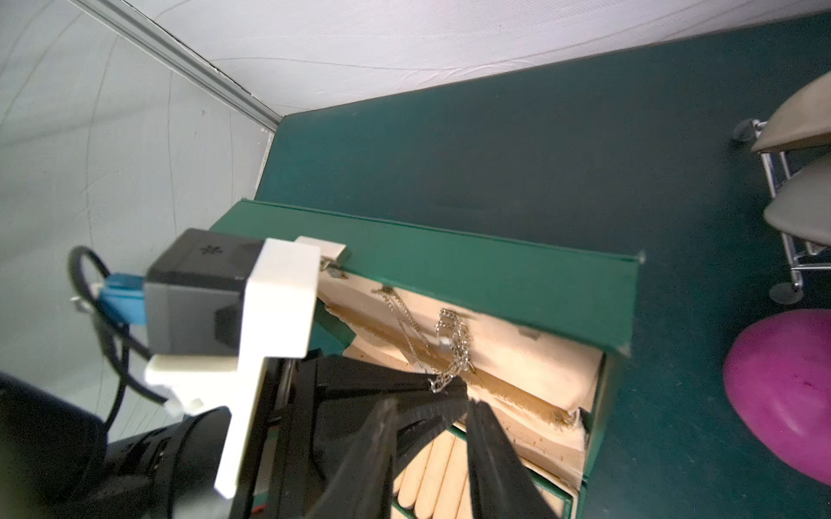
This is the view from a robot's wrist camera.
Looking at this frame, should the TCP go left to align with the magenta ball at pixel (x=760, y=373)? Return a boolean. False
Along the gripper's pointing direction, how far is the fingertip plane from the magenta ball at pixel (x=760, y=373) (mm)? 53
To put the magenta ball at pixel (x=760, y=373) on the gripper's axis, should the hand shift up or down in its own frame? down
